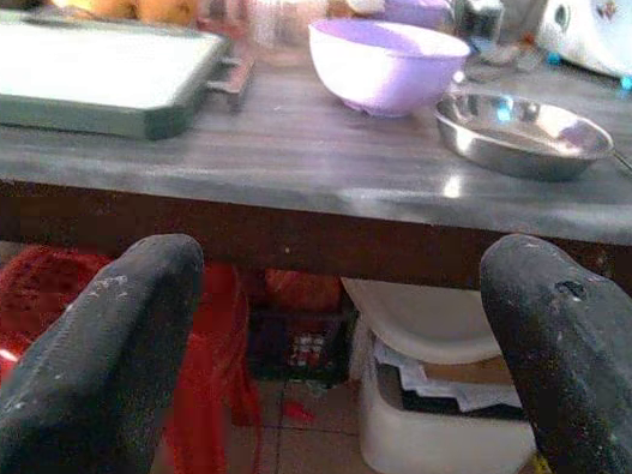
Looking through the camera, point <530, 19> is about 32.7 inches away.
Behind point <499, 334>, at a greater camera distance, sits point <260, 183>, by 8.1 inches.
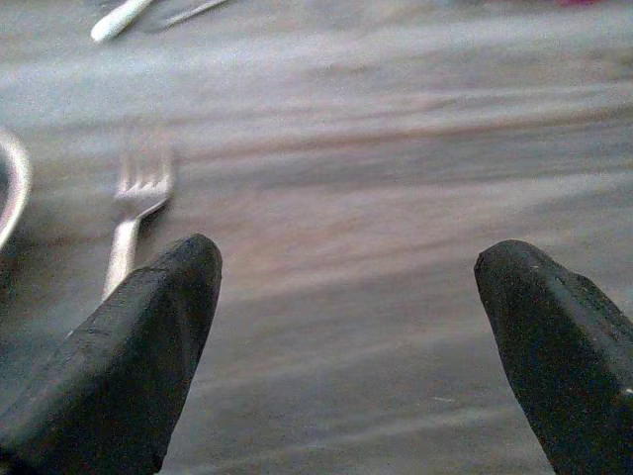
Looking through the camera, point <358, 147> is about 7.1 inches away.
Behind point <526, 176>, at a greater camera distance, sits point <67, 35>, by 4.4 inches.
